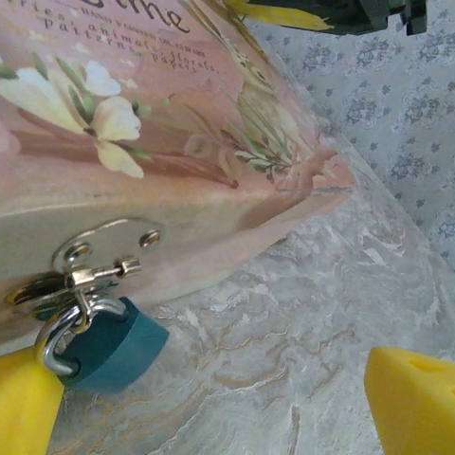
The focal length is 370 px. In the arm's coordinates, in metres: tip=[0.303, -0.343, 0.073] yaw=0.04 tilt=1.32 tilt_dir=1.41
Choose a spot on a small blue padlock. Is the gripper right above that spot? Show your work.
Small blue padlock: at (114, 342)
Going straight down, the gripper lands at: (112, 426)
Gap right in the picture ≈ -0.024 m
Gap up in the picture ≈ 0.002 m
Picture right, in the arm's axes = (cos(yaw), sin(yaw)) = (cos(0.04), sin(0.04)) = (0.999, 0.040)
Picture up, in the arm's axes = (-sin(yaw), cos(yaw)) = (-0.040, 0.999)
Move = gap right × picture right + gap up × picture up = -0.024 × (0.999, 0.040) + 0.002 × (-0.040, 0.999) = (-0.024, 0.001) m
Goal = tip + move = (0.303, -0.343) + (-0.024, 0.001) = (0.279, -0.342) m
Length of the move = √((-0.024)² + 0.001²) = 0.024 m
Lined up (within 0.02 m)? 0.024 ≥ 0.02, so no
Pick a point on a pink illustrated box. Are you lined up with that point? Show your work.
Pink illustrated box: at (90, 123)
Going straight down, the gripper lands at: (112, 426)
Gap right in the picture ≈ -0.052 m
Gap up in the picture ≈ 0.019 m
Picture right, in the arm's axes = (cos(yaw), sin(yaw)) = (cos(0.04), sin(0.04)) = (0.999, 0.040)
Picture up, in the arm's axes = (-sin(yaw), cos(yaw)) = (-0.040, 0.999)
Move = gap right × picture right + gap up × picture up = -0.052 × (0.999, 0.040) + 0.019 × (-0.040, 0.999) = (-0.053, 0.017) m
Goal = tip + move = (0.303, -0.343) + (-0.053, 0.017) = (0.250, -0.326) m
Length of the move = √((-0.053)² + 0.017²) = 0.056 m
Lined up (within 0.02 m)? 0.056 ≥ 0.02, so no
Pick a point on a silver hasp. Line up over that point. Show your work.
Silver hasp: at (95, 261)
Going straight down, the gripper lands at: (112, 426)
Gap right in the picture ≈ -0.040 m
Gap up in the picture ≈ 0.006 m
Picture right, in the arm's axes = (cos(yaw), sin(yaw)) = (cos(0.04), sin(0.04)) = (0.999, 0.040)
Picture up, in the arm's axes = (-sin(yaw), cos(yaw)) = (-0.040, 0.999)
Move = gap right × picture right + gap up × picture up = -0.040 × (0.999, 0.040) + 0.006 × (-0.040, 0.999) = (-0.040, 0.004) m
Goal = tip + move = (0.303, -0.343) + (-0.040, 0.004) = (0.263, -0.339) m
Length of the move = √((-0.040)² + 0.004²) = 0.040 m
Lined up to begin with (within 0.02 m)? 0.040 ≥ 0.02, so no
